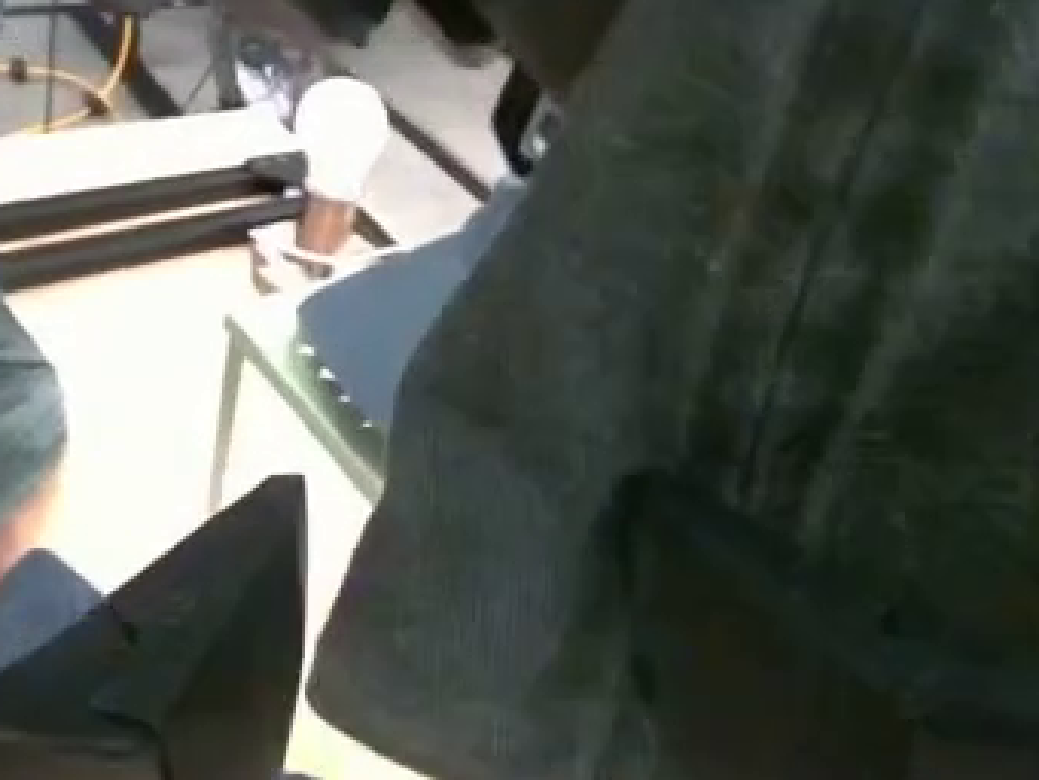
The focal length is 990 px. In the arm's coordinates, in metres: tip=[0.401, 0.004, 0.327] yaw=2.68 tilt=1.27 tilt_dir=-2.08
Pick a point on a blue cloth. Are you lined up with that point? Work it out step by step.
Blue cloth: pixel (41, 598)
Where the gripper would land if lowered vertically: (484, 510)
Offset right in the image ≈ -0.123 m
Offset up in the image ≈ 0.195 m (measured parallel to the ground, though from here the point appears below the landing spot)
Image right, in the arm's axes = (cos(yaw), sin(yaw)) = (cos(2.68), sin(2.68)) = (-0.895, 0.445)
Image up, in the arm's axes = (-sin(yaw), cos(yaw)) = (-0.445, -0.895)
Move = offset right × image right + offset up × image up = -0.123 × (-0.895, 0.445) + 0.195 × (-0.445, -0.895) = (0.023, -0.229) m
Target = tip + move = (0.401, 0.004) + (0.023, -0.229) = (0.424, -0.225) m
Length of the move = √(0.023² + (-0.229)²) = 0.230 m
Lined up (within 0.02 m)? 0.230 ≥ 0.02, so no
